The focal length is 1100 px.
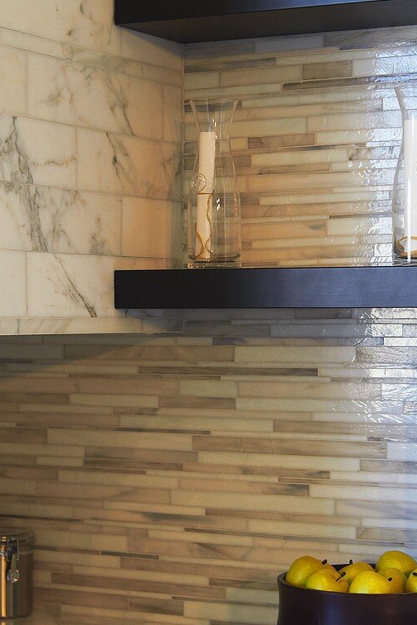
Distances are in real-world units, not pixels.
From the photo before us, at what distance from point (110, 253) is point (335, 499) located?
55 centimetres

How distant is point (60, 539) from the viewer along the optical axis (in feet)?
6.82

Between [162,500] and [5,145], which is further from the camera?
[162,500]

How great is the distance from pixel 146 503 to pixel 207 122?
69 centimetres

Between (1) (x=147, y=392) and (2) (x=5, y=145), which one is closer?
(2) (x=5, y=145)

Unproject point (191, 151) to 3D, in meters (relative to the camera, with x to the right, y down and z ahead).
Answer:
(-0.03, -0.29, 1.98)

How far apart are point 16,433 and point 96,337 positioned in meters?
0.26

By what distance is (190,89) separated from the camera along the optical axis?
1.97 metres

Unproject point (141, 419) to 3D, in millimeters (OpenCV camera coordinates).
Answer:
(-121, 194, 2001)

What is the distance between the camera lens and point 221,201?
1778 millimetres

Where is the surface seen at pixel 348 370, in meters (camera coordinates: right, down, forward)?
(0.23, 0.10, 1.82)

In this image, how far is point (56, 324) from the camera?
1.63 meters

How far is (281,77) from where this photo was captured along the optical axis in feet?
6.18

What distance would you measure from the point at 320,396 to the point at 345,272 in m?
0.34

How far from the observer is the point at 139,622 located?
197 centimetres

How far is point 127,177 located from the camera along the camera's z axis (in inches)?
71.5

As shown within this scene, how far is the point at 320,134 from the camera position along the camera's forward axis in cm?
185

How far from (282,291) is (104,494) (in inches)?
24.9

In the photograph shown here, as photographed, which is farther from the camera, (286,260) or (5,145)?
(286,260)

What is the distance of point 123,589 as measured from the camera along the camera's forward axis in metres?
2.01

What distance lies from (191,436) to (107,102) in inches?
23.6
